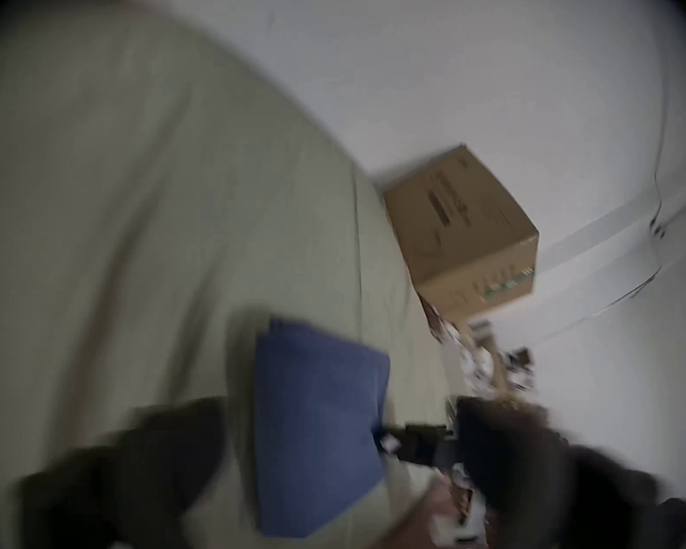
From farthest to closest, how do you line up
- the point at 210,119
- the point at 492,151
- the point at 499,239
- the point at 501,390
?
the point at 501,390
the point at 492,151
the point at 499,239
the point at 210,119

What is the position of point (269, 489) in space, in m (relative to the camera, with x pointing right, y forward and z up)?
(-0.057, 0.138, -0.165)

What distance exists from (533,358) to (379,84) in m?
3.134

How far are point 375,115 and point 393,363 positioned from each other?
93.2 centimetres

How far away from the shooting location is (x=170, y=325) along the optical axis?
152mm

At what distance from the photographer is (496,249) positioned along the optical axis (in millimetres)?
738

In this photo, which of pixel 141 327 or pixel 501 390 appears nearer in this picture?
pixel 141 327

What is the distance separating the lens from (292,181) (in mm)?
431

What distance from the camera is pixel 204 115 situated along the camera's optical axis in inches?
11.74

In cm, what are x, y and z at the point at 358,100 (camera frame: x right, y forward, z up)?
(6.1, 82.6, 68.6)

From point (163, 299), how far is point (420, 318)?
72.2 centimetres

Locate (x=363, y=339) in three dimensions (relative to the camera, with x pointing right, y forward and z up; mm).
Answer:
(32, 388, -104)

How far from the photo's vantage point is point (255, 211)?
0.301m

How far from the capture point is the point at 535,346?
2314 mm

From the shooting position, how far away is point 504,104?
32.15 inches

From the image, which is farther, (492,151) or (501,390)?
(501,390)

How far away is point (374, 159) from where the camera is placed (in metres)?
1.058

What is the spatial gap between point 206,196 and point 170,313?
144 millimetres

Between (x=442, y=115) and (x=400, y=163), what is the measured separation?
311 millimetres

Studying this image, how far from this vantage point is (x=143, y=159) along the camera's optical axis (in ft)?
0.595

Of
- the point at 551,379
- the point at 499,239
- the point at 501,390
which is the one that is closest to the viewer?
the point at 499,239

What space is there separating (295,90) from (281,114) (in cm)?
31.1

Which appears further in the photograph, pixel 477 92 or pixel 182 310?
pixel 477 92
